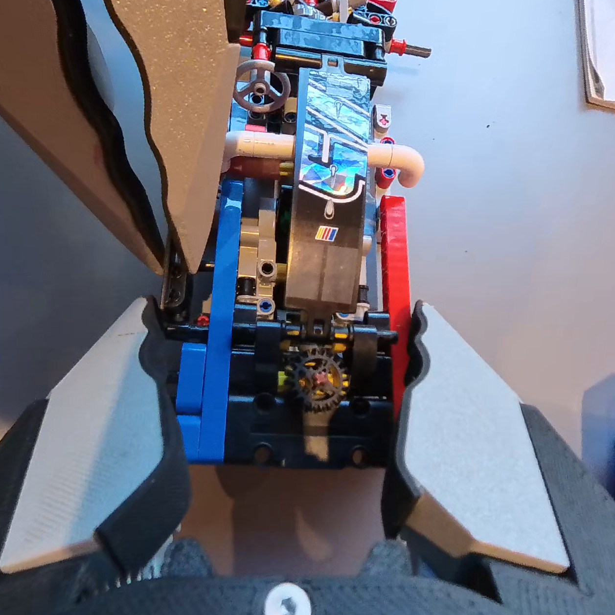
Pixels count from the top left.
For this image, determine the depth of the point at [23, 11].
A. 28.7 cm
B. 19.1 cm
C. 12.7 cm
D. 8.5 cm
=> D
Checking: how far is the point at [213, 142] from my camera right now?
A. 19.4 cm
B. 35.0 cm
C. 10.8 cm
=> C
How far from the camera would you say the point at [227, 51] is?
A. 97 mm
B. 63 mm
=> A
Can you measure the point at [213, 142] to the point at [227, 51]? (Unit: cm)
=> 2.1 cm
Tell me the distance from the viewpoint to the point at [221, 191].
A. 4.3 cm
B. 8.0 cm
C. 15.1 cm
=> C
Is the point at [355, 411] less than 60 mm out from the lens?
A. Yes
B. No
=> B
